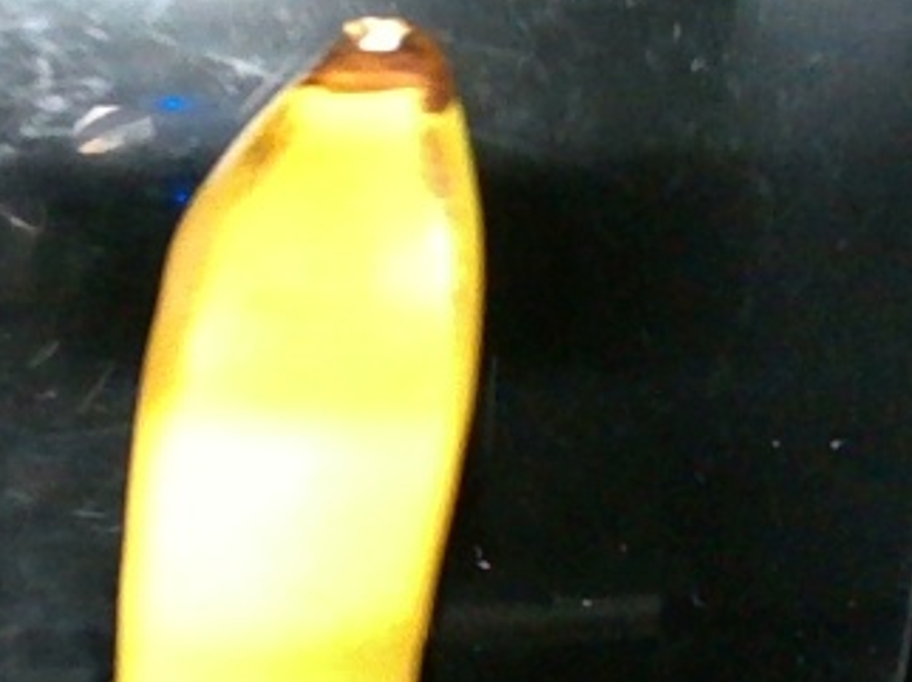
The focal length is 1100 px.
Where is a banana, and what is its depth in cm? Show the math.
Pixel: (310, 369)
Edges: (130, 479), (447, 524)
Size in pixels = sqrt((447 - 130)**2 + (524 - 479)**2) = 320 px
True size ~ 3.5 cm
Depth = focal length * true size / size in pixels = 1100 * 3.5 / 320 = 12.0 cm
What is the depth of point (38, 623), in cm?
15.1
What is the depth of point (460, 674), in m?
0.16
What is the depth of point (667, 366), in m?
0.15
